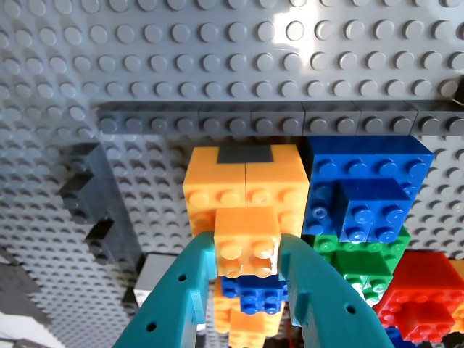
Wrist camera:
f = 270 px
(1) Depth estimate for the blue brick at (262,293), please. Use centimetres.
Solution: 9.9
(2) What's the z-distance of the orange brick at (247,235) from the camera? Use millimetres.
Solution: 69
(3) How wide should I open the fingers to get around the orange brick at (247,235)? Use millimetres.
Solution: 17
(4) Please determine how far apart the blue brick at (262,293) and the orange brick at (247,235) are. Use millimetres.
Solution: 40
